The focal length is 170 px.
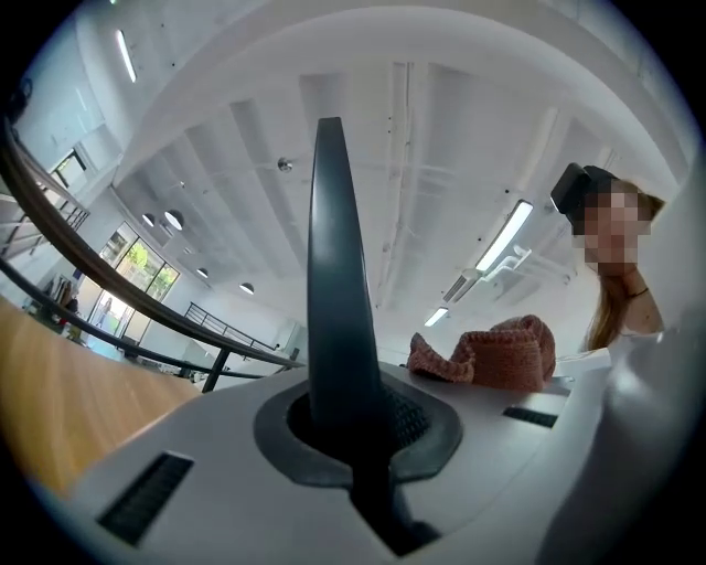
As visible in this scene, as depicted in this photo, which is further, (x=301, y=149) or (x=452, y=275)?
(x=452, y=275)

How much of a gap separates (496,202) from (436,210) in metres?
0.964

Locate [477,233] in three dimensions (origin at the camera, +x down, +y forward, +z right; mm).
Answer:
(-802, 2465, 2168)

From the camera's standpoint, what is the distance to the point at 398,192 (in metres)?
2.425

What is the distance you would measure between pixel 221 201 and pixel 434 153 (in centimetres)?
517.0

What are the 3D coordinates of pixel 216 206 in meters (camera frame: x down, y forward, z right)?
(-2.160, 3.938, -4.032)

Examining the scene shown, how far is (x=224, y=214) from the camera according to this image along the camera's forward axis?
414.7cm

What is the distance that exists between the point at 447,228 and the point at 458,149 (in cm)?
134.3

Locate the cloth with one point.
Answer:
[492,353]

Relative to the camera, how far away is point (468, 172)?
70.78 inches

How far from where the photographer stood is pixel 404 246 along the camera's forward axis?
3.350m

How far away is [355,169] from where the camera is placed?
2428 mm

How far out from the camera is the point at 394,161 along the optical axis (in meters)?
2.006

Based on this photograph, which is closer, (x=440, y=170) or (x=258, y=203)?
(x=440, y=170)

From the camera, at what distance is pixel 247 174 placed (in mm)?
2974

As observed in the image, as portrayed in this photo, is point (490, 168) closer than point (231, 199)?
Yes

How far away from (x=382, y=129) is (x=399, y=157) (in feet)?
1.494

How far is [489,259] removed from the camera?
6.865 feet
